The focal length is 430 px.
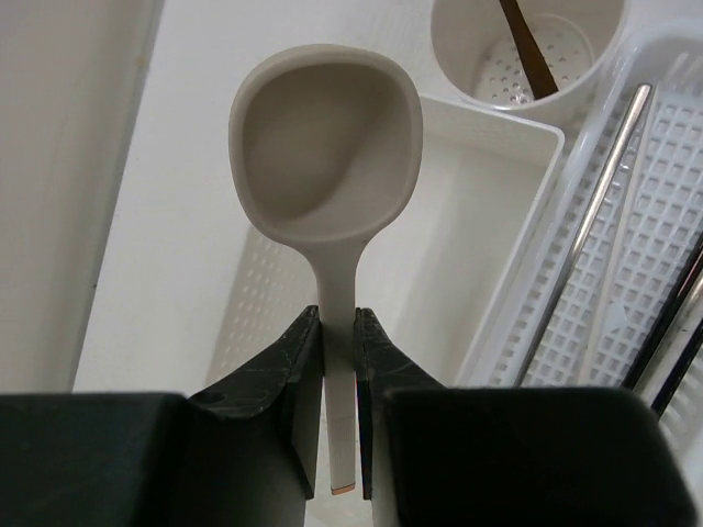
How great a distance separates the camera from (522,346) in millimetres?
252

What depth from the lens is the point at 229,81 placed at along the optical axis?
0.328 meters

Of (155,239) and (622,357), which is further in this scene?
(155,239)

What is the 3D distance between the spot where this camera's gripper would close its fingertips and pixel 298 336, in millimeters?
38

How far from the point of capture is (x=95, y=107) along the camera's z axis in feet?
1.214

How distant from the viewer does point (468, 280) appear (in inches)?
10.34

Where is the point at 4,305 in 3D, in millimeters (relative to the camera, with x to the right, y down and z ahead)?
(-306, 32, 372)

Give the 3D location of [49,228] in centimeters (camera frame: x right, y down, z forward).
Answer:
(-27.2, -3.6, 37.9)

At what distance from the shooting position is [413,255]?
276 millimetres

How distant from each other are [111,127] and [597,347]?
1.394 feet

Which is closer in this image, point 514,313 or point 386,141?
point 386,141

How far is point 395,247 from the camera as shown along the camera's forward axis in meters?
0.280

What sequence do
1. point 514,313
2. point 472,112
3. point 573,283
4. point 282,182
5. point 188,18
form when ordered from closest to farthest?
point 282,182 → point 472,112 → point 514,313 → point 573,283 → point 188,18

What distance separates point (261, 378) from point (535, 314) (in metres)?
0.204

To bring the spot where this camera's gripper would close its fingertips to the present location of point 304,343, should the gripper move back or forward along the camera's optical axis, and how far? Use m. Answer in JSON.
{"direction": "back", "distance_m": 0.042}

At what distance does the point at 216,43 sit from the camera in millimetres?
330

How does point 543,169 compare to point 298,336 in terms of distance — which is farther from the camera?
point 543,169

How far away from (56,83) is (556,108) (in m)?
0.367

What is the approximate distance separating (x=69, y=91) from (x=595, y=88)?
14.99 inches

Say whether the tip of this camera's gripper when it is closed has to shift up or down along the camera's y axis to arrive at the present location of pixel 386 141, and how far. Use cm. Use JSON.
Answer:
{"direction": "up", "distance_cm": 4.6}

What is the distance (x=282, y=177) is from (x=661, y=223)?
0.214m

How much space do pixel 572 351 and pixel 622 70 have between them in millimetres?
145

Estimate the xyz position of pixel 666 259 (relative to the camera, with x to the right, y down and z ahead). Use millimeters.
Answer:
(161, -5, 220)

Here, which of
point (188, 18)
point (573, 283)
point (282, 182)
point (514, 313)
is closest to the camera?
point (282, 182)

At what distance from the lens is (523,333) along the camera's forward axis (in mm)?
251

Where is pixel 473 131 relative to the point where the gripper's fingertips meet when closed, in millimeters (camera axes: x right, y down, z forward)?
(62, -81, 51)

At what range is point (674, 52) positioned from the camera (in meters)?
0.192
